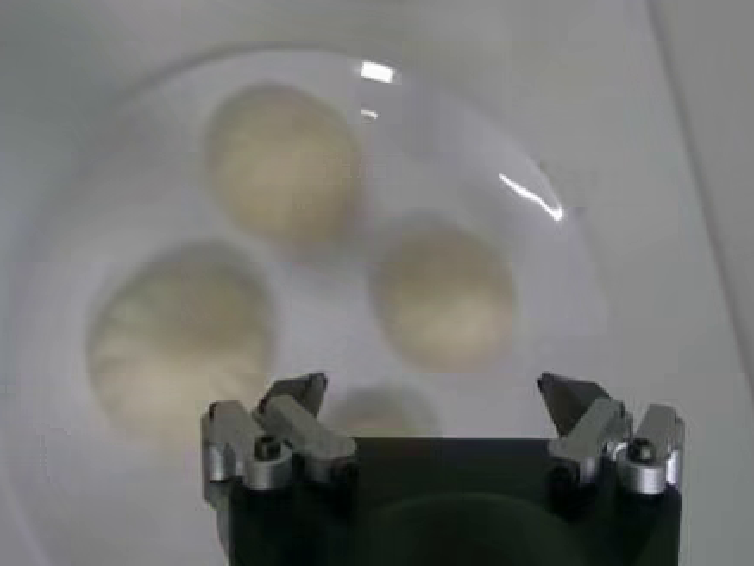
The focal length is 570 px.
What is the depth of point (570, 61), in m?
0.386
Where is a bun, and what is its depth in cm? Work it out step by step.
Pixel: (442, 289)
Edge pixels: (394, 248), (497, 352)
Size in the image = sqrt((497 - 394)^2 + (352 - 248)^2) = 146 px
Physical size: about 8.4 cm
Distance = focal length * physical size / size in the image = 570 * 8.4 / 146 = 32.8 cm
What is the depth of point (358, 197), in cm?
31.6
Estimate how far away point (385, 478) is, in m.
0.148
